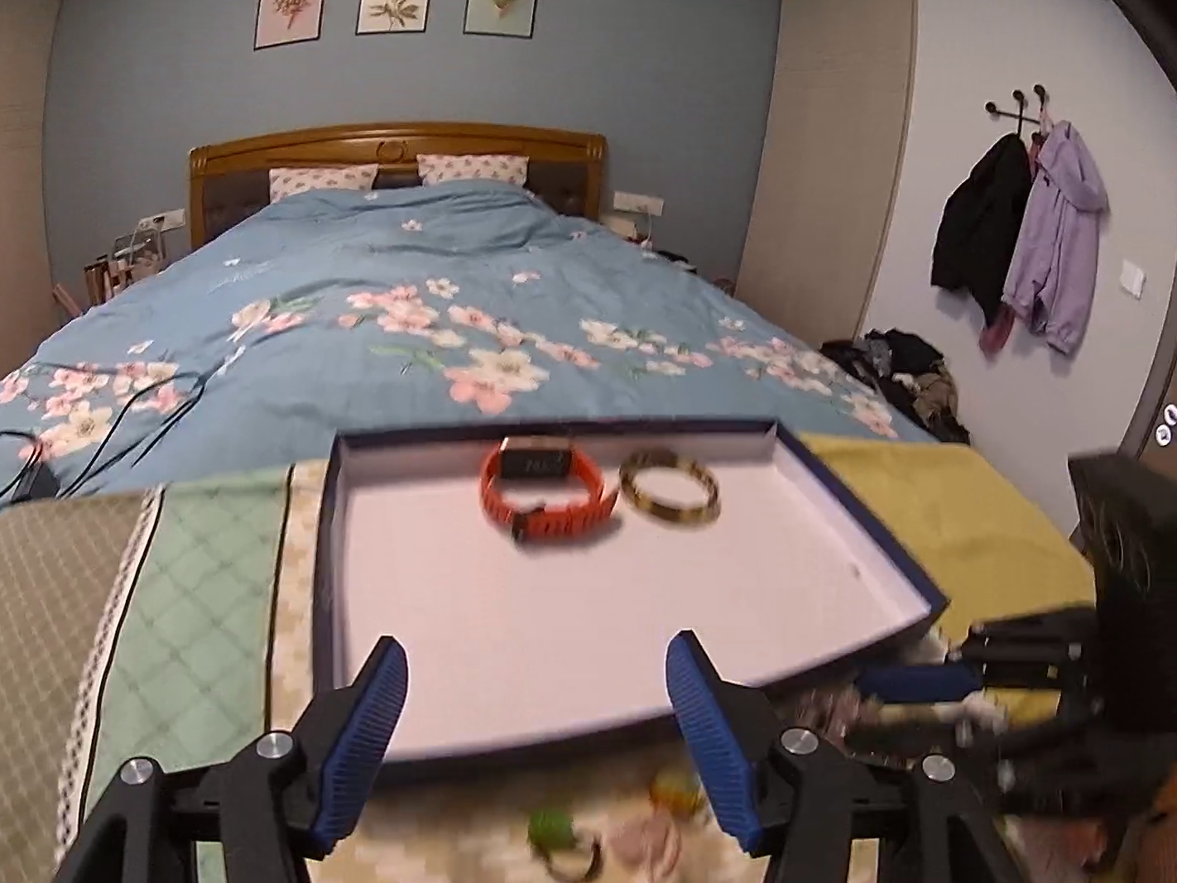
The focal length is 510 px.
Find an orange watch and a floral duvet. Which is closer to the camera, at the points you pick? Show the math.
Orange watch: pixel (524, 458), depth ≈ 28.3 cm
Floral duvet: pixel (335, 311), depth ≈ 60.9 cm
Compare the depths: 28.3 < 60.9
Closer: orange watch
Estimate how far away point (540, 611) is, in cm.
22.0
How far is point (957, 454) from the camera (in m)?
0.425
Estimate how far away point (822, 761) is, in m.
0.066
